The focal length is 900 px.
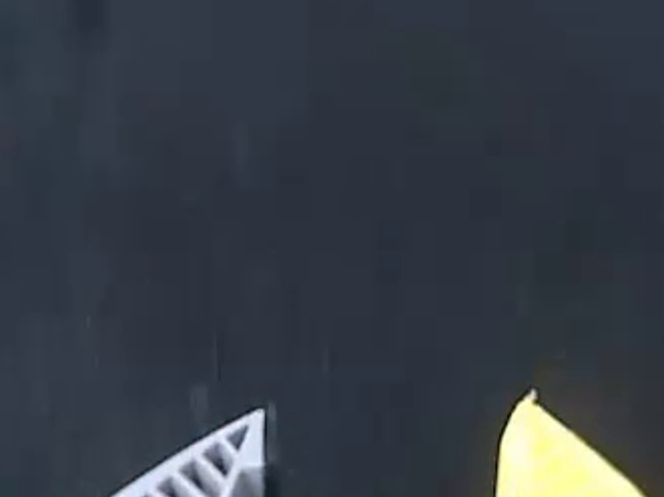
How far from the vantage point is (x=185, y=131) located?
0.284m

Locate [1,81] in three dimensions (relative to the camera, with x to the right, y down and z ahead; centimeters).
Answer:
(-10.5, -5.3, 29.2)

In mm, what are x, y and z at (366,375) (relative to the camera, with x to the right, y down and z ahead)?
(9, 33, 235)

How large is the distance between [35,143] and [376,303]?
0.116m

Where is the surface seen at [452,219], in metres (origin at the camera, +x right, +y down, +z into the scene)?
(0.035, -0.009, 0.267)

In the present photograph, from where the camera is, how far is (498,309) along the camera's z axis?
0.815 feet

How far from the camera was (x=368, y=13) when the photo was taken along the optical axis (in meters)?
0.322

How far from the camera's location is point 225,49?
307mm

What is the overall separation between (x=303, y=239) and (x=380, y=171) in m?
0.035

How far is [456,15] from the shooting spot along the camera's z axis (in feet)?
1.063

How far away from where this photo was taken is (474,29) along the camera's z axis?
12.59 inches

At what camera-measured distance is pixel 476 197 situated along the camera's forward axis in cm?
27.2

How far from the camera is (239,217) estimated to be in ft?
0.869

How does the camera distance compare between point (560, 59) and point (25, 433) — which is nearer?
point (25, 433)

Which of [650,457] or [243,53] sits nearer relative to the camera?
[650,457]

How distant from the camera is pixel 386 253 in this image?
0.848ft

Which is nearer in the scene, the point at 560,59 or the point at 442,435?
the point at 442,435

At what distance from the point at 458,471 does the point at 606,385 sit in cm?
4.8

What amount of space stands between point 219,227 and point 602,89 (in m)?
0.137

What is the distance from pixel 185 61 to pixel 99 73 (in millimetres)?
28
